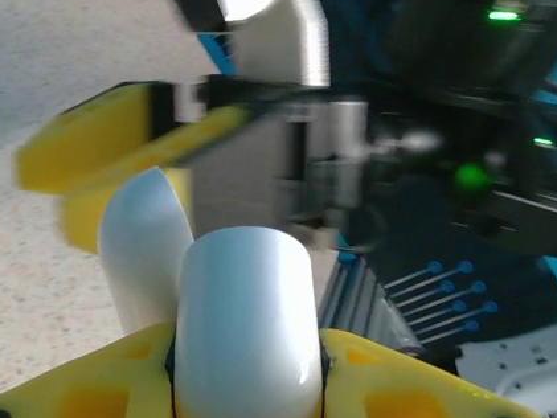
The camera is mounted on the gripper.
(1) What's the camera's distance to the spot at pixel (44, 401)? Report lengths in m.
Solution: 0.07
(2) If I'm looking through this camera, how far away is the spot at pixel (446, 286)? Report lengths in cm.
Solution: 79
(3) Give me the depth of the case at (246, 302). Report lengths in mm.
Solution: 71
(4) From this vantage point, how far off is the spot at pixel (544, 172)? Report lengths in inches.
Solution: 10
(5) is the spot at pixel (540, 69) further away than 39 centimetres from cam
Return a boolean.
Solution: false
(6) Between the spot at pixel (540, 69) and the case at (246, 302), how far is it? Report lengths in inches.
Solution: 8
